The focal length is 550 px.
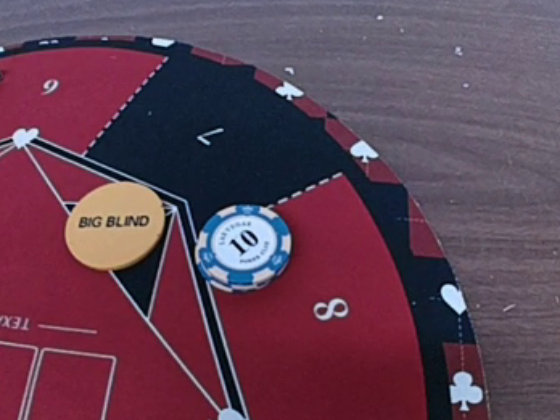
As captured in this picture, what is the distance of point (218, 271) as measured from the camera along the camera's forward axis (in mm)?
225

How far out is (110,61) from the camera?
1.074 ft

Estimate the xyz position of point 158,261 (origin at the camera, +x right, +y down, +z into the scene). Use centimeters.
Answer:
(-5.4, 2.2, 24.0)

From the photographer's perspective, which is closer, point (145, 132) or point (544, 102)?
point (145, 132)

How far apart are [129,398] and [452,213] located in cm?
17.1

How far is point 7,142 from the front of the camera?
28.9 centimetres

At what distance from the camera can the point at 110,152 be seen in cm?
28.0

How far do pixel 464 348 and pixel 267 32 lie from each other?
0.767ft

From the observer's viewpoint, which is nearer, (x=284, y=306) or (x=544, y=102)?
(x=284, y=306)

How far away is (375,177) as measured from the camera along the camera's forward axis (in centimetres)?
26.7

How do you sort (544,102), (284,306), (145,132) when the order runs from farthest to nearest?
(544,102), (145,132), (284,306)

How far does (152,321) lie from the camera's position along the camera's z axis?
0.729 ft

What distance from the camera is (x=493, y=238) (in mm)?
248

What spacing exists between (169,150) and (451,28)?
211mm

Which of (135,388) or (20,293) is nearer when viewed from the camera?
(135,388)

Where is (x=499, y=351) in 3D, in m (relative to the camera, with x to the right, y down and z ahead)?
(0.093, 0.059, 0.214)

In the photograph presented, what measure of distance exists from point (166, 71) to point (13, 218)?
0.125m

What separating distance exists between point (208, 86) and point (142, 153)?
60mm

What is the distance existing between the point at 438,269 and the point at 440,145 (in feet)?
0.262

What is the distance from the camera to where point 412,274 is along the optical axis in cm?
23.4

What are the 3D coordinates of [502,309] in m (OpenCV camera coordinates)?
(0.099, 0.043, 0.226)

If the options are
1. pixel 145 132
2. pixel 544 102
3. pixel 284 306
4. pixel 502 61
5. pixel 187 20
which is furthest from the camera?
pixel 187 20

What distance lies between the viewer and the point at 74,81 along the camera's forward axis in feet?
1.044
